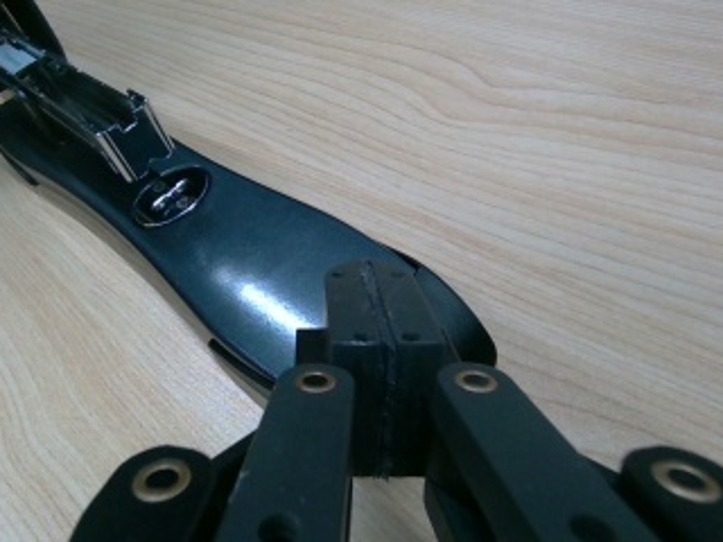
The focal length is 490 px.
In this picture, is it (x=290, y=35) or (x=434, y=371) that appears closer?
(x=434, y=371)

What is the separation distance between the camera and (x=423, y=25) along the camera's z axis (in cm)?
23.5

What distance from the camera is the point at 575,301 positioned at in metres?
0.132

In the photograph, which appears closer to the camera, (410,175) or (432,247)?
(432,247)

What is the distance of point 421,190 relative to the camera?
0.165 m

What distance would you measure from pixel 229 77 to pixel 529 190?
154 mm

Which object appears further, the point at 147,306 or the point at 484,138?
the point at 484,138

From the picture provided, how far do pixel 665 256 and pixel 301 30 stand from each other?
20.1 cm

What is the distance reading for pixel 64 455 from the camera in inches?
4.74

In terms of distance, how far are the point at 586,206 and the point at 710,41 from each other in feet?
0.338

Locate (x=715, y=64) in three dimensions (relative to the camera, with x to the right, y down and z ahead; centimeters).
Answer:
(12.6, -7.4, 18.6)

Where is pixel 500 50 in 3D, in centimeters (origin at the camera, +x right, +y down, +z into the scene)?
(5.8, -9.3, 21.2)

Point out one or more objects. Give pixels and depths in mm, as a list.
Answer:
- metal anvil plate [168,195]: 152 mm
- chrome staple channel [59,86]: 159 mm

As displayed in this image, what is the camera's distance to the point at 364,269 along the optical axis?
0.098 metres

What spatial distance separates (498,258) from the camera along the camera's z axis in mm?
144

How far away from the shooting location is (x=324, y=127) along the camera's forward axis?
19.6 centimetres

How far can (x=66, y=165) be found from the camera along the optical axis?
0.566 feet

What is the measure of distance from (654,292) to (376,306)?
0.277 feet
